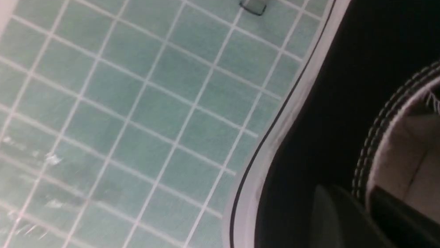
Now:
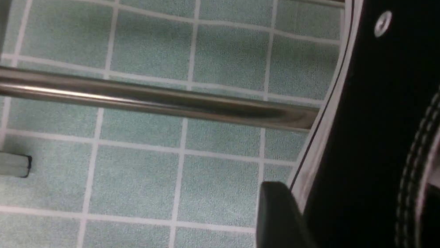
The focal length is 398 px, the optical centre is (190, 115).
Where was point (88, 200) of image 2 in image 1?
[284, 47]
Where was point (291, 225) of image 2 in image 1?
on the gripper
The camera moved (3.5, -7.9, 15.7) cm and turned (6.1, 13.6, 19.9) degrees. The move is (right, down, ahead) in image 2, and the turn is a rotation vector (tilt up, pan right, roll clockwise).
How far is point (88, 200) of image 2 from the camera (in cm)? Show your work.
Match in image 1: (284, 47)
Lens distortion: small
Corrected for the turn = (284, 47) rotated by (-6.1, -13.6, -19.9) degrees = (169, 79)
Disparity in y = 79 - 200 = -121 px
Pixels from centre = 79 - 115 = -36 px
Depth = (focal length * move down - pixels from centre * move ahead) / disparity = (398 * (-7.9) - (-36) * 15.7) / (-121) = (-3144.2 - (-565.2)) / (-121) = -2579 / (-121) = 21.3 cm
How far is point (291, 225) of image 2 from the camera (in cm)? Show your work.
Match in image 1: it moves with the camera, so can't triangulate
Depth: about 9.2 cm
